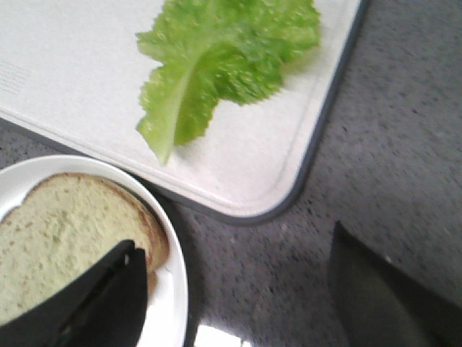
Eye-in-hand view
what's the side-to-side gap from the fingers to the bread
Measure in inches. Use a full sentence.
The off-center distance of the bread from the gripper centerline is 4.1 in to the left.

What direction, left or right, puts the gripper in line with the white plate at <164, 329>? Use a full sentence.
In the photo, the white plate at <164, 329> is found to the left of the gripper.

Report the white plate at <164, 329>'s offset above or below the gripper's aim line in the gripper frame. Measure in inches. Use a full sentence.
Looking through the wrist camera, the vertical separation between the gripper's forward line and the white plate at <164, 329> is 3.9 in down.

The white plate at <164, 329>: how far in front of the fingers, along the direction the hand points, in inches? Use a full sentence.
The white plate at <164, 329> lies ahead of the gripper tips, along the gripper axis, by 2.8 in.

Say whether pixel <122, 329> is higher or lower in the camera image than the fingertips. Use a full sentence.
In the camera image, pixel <122, 329> appears lower than the fingertips.

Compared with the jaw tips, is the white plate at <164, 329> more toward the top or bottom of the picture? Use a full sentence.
The white plate at <164, 329> is closer to the bottom edge than the jaw tips.

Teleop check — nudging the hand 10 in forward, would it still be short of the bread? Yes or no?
no

